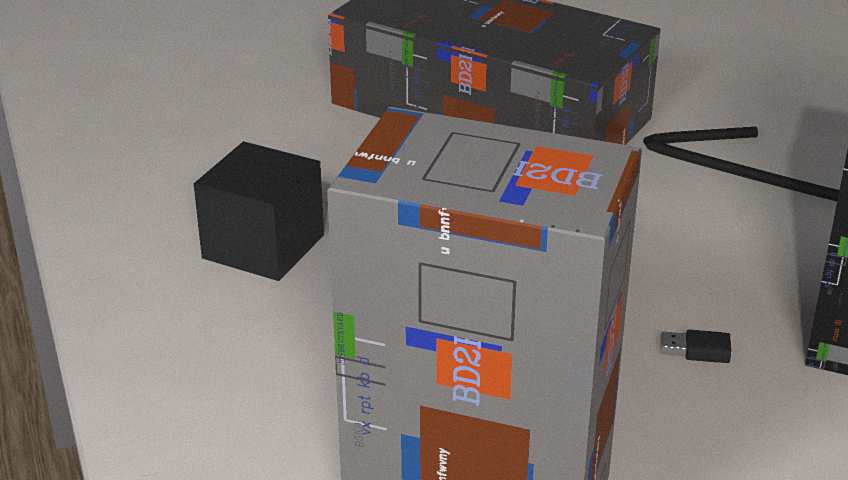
Looking through the camera, the cube at column 259, row 210 is about 703 mm away.
Looking through the camera, the USB stick at column 698, row 345 is about 666 mm away.
Looking through the camera, the box at column 479, row 300 is about 491 mm away.
